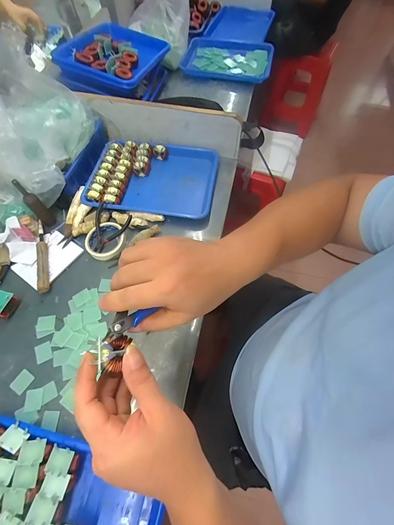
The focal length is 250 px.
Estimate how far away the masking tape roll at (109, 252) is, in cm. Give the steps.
Edge pixels: (84, 240), (125, 240)
Physical size across the view ≈ 9.7 cm
Apparent size = 125 − 84 = 41 px
Distance = focal length × physical size / apparent size = 250 × 9.7 / 41 = 59.1 cm
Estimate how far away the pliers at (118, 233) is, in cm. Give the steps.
Edge pixels: (94, 250), (131, 215)
Physical size across the view ≈ 12.3 cm
Apparent size = √((131 − 94)² + (250 − 215)²) = 51 px
Distance = focal length × physical size / apparent size = 250 × 12.3 / 51 = 60.3 cm
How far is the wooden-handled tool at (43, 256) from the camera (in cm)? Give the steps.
Edge pixels: (40, 220), (41, 293)
Physical size across the view ≈ 16.7 cm
Apparent size = √((41 − 40)² + (293 − 220)²) = 73 px
Distance = focal length × physical size / apparent size = 250 × 16.7 / 73 = 57.2 cm
